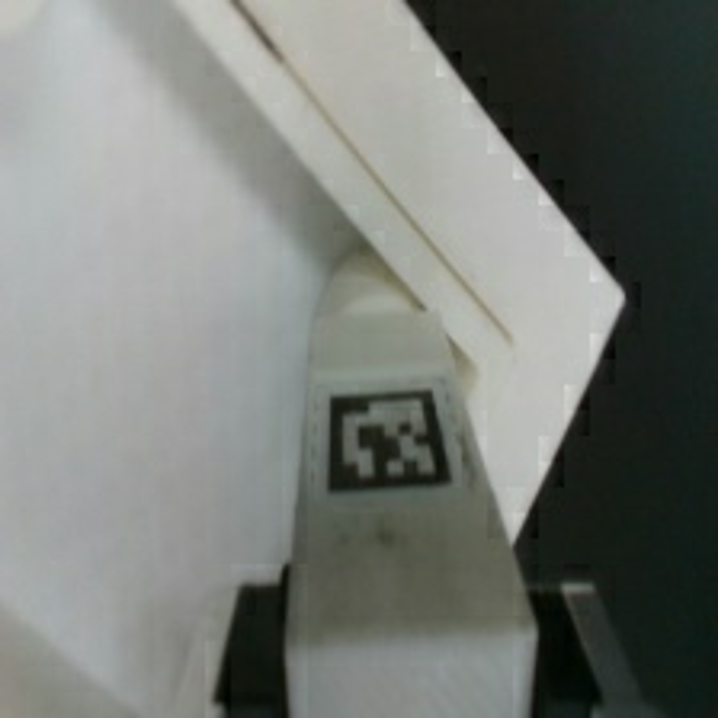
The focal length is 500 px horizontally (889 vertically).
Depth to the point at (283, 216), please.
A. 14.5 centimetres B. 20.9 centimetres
A
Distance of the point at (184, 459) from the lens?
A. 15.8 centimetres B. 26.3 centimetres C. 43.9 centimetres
A
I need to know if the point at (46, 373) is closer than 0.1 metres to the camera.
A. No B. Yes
A
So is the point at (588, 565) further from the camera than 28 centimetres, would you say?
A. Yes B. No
B
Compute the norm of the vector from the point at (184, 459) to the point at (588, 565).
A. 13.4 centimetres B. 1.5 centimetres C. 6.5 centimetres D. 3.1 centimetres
A
